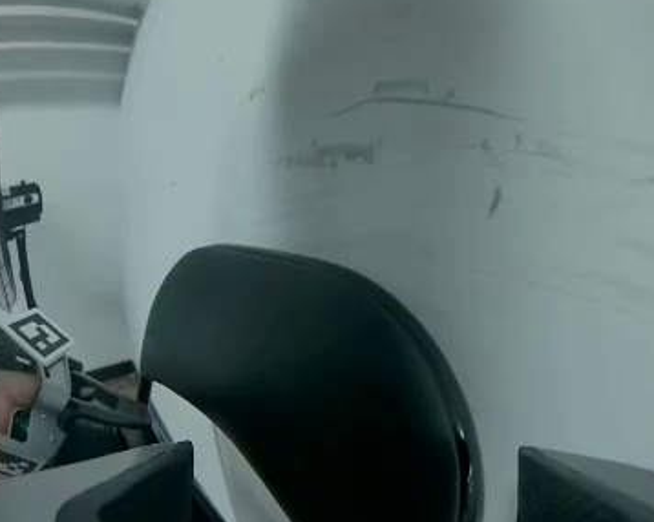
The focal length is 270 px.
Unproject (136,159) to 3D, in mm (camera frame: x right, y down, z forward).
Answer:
(-595, -338, 786)

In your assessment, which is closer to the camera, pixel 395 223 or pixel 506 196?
pixel 506 196

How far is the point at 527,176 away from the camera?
0.349 feet

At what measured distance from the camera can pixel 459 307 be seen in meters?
0.129

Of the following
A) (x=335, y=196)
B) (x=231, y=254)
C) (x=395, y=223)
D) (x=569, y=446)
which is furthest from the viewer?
(x=231, y=254)

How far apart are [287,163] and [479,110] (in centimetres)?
14.9

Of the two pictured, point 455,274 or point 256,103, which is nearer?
point 455,274

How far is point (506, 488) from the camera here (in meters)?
0.099

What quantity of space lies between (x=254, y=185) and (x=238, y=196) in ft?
0.109

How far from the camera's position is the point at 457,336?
12.9 cm

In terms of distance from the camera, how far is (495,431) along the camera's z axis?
10.9 cm

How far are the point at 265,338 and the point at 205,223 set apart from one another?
232mm

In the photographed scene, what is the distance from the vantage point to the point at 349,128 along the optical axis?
18.0cm

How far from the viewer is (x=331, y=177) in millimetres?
192

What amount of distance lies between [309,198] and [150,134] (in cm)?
65.4

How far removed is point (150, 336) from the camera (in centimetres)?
32.6

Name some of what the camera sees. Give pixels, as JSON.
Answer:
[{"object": "backrest", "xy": [318, 407]}]

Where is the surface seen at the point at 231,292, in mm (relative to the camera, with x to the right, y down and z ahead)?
(-80, 25, 225)
